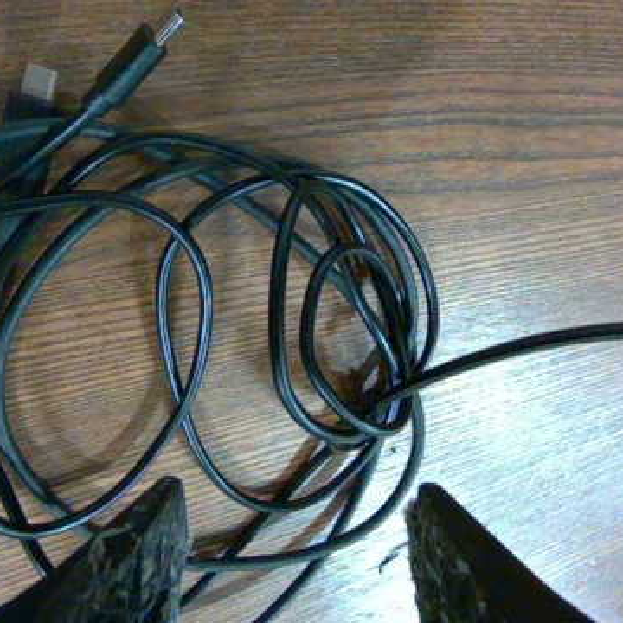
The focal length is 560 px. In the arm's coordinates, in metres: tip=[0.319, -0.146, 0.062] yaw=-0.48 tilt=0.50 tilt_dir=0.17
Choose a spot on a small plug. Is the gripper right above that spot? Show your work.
Small plug: pixel (142, 52)
Going straight down, the gripper lands at: (203, 389)
Error right in the image ~ -0.017 m
Error up in the image ~ 0.086 m
Image right, in the arm's axes = (cos(yaw), sin(yaw)) = (cos(-0.48), sin(-0.48)) = (0.887, -0.462)
Image up, in the arm's axes = (-sin(yaw), cos(yaw)) = (0.462, 0.887)
Move = error right * image right + error up * image up = -0.017 * (0.887, -0.462) + 0.086 * (0.462, 0.887) = (0.025, 0.084) m
Goal = tip + move = (0.319, -0.146) + (0.025, 0.084) = (0.344, -0.062) m
Distance to move = sqrt(0.025**2 + 0.084**2) = 0.088 m
Lined up (within 0.02 m)? 0.088 >= 0.02, so no
